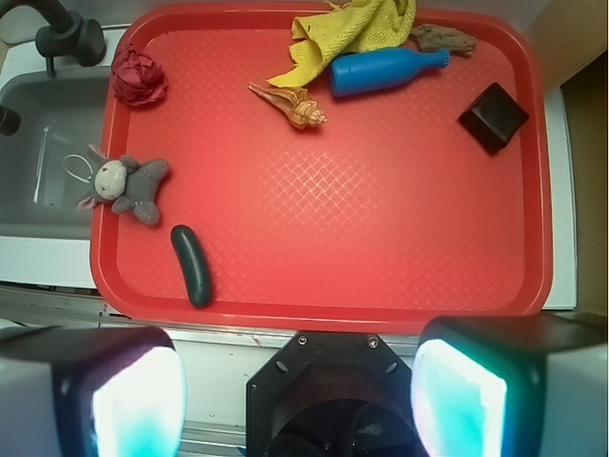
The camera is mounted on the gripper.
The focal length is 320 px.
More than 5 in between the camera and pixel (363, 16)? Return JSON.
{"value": true}

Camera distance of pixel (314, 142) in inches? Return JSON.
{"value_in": 11.7}

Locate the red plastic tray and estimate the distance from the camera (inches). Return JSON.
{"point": [324, 248], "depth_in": 11.3}

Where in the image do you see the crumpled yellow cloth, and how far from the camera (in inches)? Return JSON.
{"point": [348, 32], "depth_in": 10.6}

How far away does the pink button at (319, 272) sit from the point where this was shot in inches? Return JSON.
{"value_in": null}

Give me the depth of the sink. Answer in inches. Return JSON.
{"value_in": 12.9}

